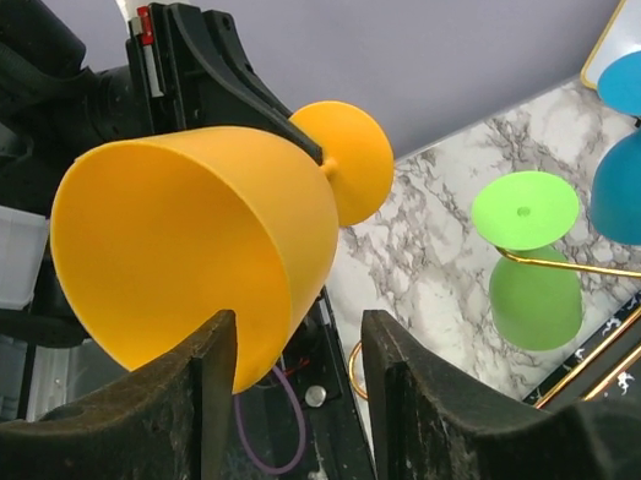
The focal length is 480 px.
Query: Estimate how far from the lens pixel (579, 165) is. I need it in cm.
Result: About 67.4 centimeters.
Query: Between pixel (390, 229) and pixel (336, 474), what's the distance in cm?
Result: About 35.7 centimeters.
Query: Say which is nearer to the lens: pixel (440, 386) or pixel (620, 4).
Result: Pixel (440, 386).
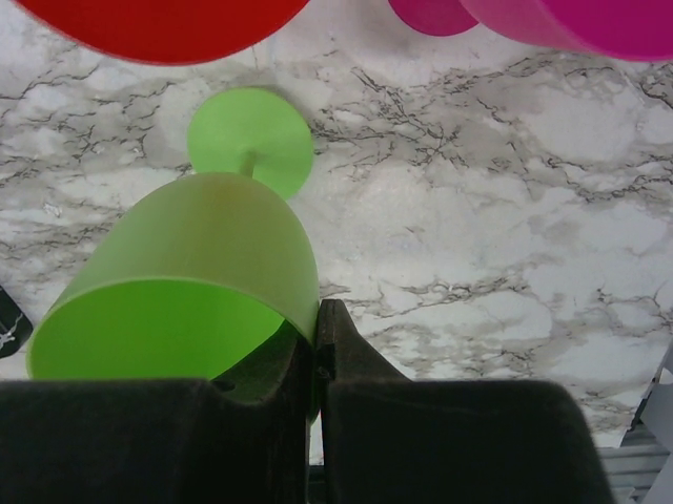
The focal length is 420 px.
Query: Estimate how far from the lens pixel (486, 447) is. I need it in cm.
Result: About 3.1 centimeters.
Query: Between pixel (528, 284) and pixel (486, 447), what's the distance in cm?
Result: About 32.7 centimeters.
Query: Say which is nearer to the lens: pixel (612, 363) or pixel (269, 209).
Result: Pixel (269, 209).
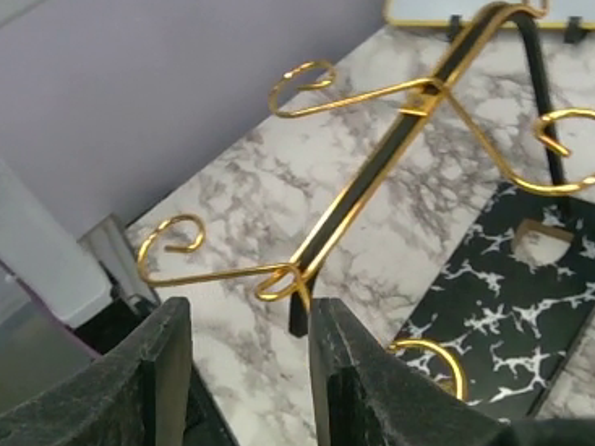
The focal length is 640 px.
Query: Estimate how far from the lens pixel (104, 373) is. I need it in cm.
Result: About 9.5 centimeters.
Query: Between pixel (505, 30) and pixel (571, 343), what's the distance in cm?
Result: About 44.9 centimeters.
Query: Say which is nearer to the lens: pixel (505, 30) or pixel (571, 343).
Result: Pixel (571, 343).
